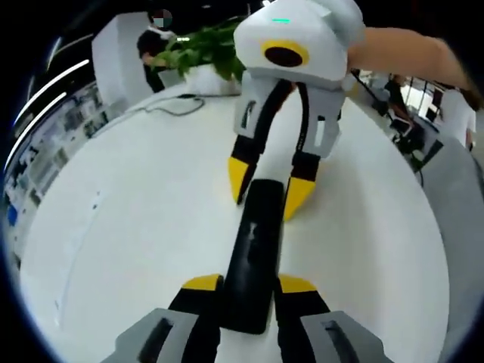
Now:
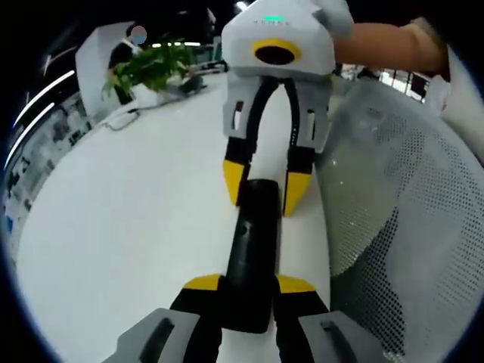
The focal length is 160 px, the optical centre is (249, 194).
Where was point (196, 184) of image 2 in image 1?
[383, 213]
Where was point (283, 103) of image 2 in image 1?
[368, 123]
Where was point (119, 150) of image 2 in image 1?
[213, 144]
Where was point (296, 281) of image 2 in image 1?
on the gripper
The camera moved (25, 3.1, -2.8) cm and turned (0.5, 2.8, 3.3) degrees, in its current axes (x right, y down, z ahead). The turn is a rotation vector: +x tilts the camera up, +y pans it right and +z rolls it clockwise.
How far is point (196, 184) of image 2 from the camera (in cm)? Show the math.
Same point in image 1: (383, 213)
Lens distortion: too large to triangulate
Estimated depth: about 20.3 cm
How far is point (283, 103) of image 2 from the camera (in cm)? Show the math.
Same point in image 1: (368, 123)
Lens distortion: too large to triangulate
Estimated depth: about 42.7 cm
